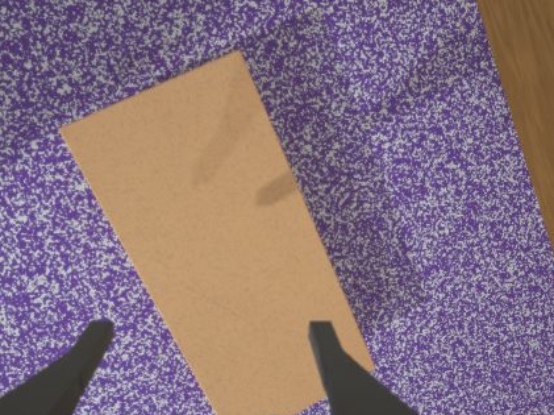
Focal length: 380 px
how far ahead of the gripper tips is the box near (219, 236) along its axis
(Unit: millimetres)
about 56 mm
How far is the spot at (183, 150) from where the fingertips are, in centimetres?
about 8.5 cm
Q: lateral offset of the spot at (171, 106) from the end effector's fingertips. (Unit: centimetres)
left: 2.0 cm
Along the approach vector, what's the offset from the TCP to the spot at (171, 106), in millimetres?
about 66 mm
